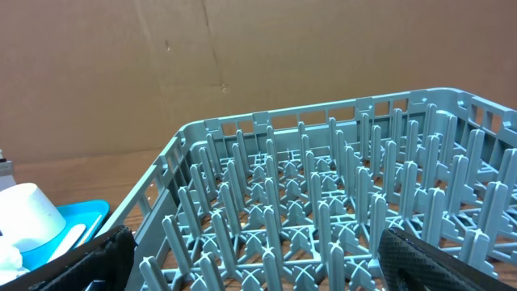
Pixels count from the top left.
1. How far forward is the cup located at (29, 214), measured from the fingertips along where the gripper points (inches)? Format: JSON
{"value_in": 9.0}
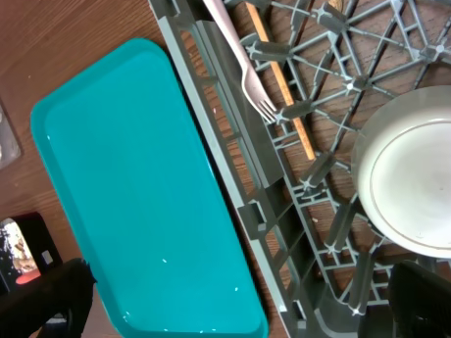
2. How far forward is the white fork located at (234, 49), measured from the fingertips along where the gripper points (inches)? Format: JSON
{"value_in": 9.3}
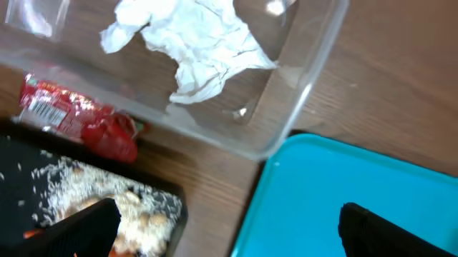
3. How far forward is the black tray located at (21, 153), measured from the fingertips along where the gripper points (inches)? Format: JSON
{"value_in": 6.2}
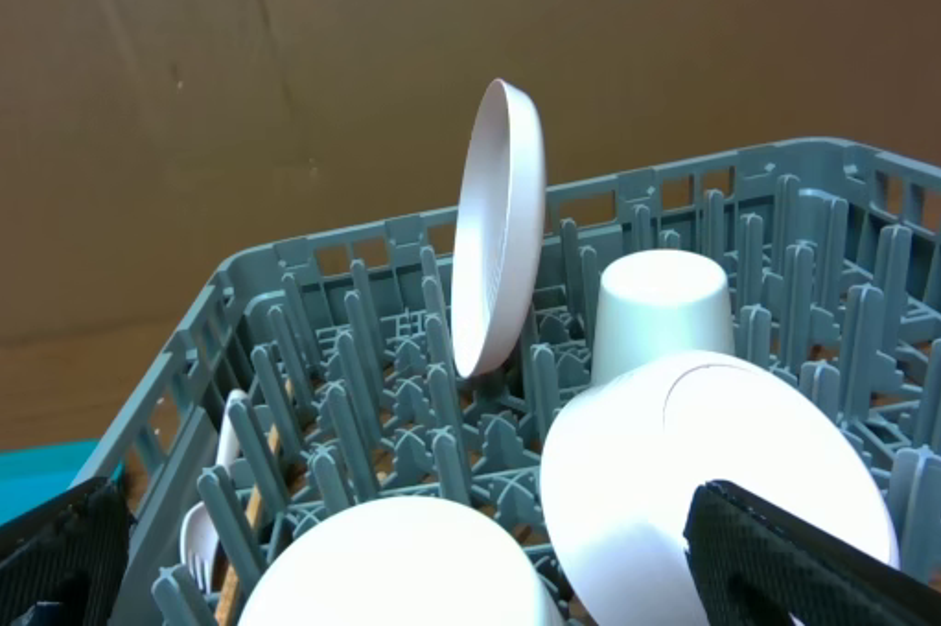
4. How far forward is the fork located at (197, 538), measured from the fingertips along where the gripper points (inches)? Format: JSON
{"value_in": 6.4}
